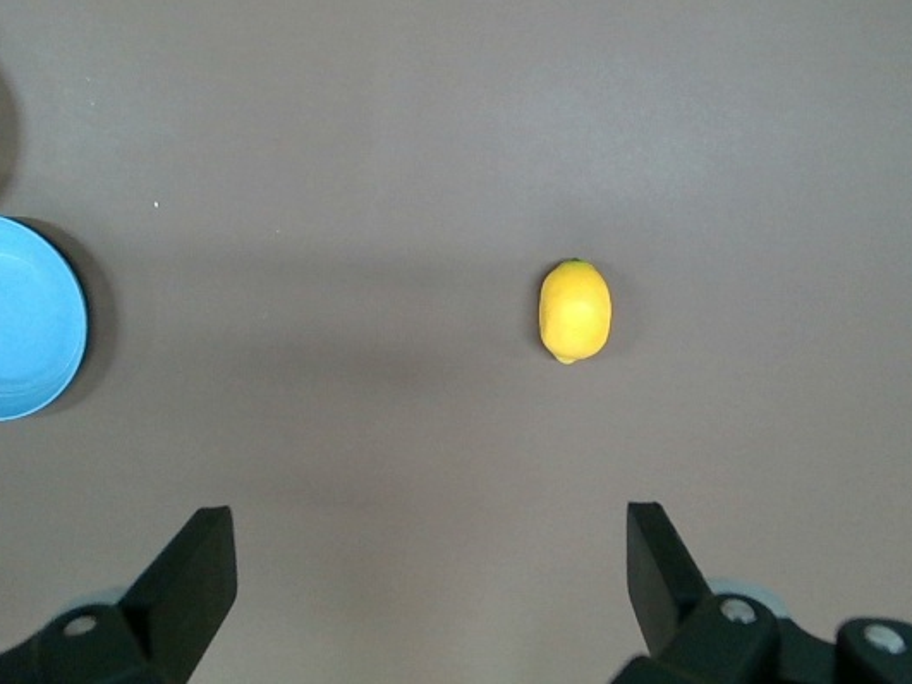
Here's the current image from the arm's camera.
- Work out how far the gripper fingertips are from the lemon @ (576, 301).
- ~41 centimetres
